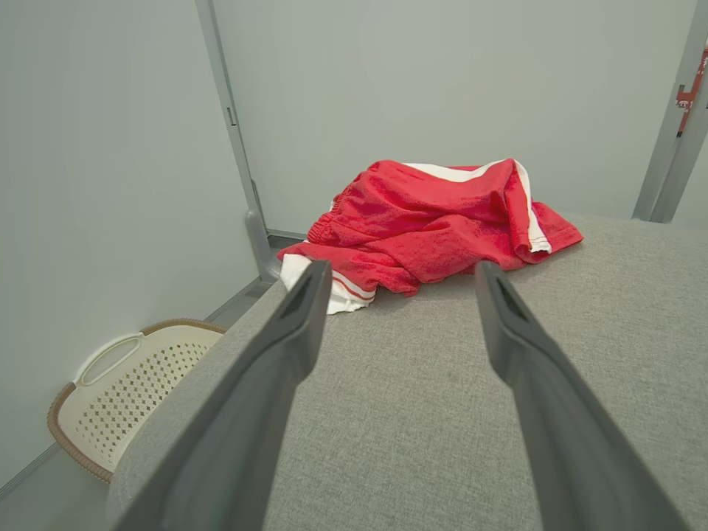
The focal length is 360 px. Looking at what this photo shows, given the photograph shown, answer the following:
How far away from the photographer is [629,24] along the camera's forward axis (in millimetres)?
531

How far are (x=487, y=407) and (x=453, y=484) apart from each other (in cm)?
5.4

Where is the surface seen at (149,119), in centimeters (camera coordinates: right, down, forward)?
(-32.3, -23.1, 58.7)

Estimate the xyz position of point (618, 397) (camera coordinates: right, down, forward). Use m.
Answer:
(0.178, 0.089, 0.225)

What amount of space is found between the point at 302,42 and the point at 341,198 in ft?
1.93

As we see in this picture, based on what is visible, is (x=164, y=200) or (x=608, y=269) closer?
(x=608, y=269)

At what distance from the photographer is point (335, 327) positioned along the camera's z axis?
12.66 inches

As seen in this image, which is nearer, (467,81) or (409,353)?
(409,353)

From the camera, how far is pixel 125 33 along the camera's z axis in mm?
531

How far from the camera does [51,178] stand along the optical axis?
19.42 inches

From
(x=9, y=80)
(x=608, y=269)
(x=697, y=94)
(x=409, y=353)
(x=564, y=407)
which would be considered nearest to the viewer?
(x=564, y=407)

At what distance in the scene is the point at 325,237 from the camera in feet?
1.23

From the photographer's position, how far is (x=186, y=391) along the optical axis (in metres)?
0.30

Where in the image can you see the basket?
[135,384]

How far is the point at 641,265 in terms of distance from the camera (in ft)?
1.08

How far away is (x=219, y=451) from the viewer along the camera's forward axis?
6.0 centimetres

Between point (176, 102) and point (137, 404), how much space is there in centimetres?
52.1

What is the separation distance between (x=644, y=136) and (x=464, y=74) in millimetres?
358
